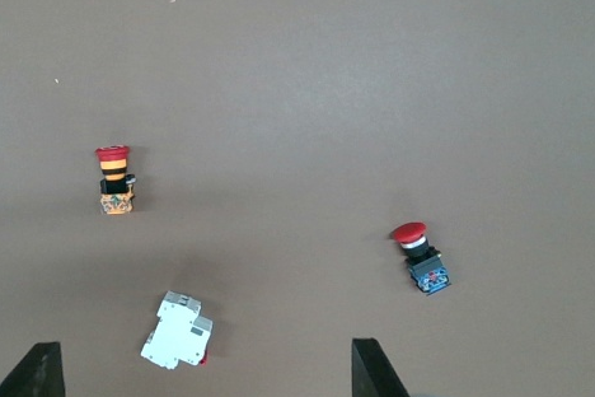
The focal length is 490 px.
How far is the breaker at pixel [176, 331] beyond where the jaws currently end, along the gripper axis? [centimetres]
The remaining forward travel before the fingers are even with the breaker at pixel [176, 331] is 38.7 centimetres.
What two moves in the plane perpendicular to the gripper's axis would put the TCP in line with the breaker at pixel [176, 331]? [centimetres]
The sideways and vertical offset from the gripper's axis to the breaker at pixel [176, 331] is 5.8 centimetres left and 17.2 centimetres down.
